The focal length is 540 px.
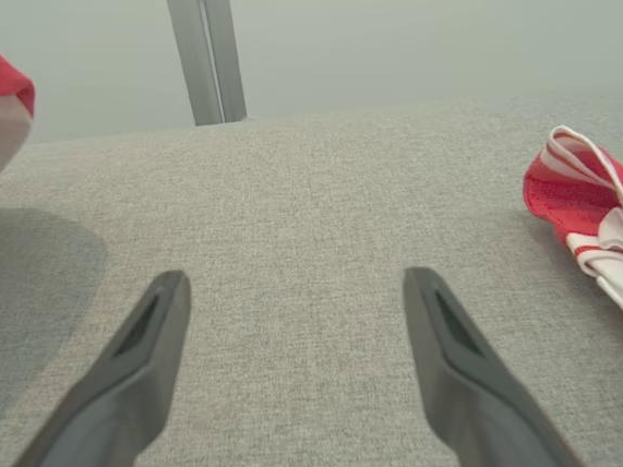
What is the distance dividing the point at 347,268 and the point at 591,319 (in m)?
0.10

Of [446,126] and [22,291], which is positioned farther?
[446,126]

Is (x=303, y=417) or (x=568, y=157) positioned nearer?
(x=303, y=417)

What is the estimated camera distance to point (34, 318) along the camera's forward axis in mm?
234

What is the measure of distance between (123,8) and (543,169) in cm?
52.0

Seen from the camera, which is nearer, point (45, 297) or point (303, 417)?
point (303, 417)

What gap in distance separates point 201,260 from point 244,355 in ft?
0.21

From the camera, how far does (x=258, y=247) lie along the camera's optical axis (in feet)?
0.87

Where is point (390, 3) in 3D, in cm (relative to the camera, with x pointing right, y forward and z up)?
(8.7, 61.3, 25.9)

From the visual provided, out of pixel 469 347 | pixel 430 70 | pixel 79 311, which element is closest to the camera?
pixel 469 347

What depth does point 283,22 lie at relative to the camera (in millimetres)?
620

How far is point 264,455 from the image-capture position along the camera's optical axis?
178mm

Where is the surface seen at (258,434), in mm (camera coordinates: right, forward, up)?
(-19, 185, -70)

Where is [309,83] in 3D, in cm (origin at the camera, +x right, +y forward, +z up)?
(-0.4, 66.7, 18.5)

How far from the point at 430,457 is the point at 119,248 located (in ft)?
0.59

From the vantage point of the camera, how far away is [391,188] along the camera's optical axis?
0.30m

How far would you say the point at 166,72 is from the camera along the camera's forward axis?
64.5cm

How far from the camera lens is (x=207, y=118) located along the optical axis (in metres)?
0.69

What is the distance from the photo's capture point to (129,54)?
62.7cm

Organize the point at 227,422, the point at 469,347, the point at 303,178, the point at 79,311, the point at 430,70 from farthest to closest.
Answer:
1. the point at 430,70
2. the point at 303,178
3. the point at 79,311
4. the point at 227,422
5. the point at 469,347

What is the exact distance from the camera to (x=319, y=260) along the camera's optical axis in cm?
25.4

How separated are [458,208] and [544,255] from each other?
0.164ft

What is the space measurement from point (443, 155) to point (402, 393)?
178 millimetres
